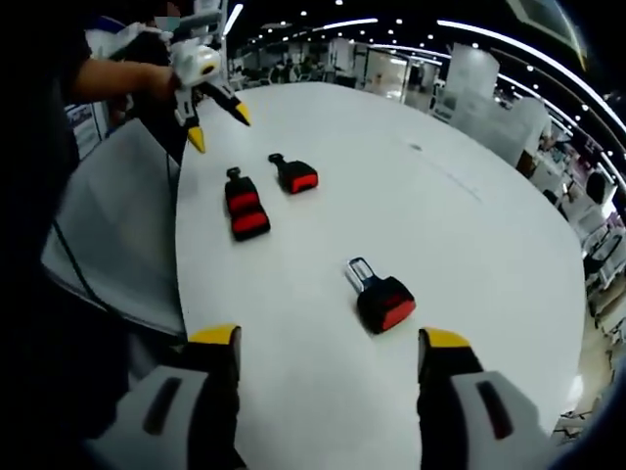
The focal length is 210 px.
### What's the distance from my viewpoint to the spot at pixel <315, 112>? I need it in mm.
704 millimetres

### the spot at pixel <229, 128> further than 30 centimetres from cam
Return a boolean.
true

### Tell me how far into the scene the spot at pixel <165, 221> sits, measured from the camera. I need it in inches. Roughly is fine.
12 inches

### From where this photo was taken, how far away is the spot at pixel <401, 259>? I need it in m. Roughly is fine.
0.25 metres

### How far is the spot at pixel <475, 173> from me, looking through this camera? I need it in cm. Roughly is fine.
45 centimetres

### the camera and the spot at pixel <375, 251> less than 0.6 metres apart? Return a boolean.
true

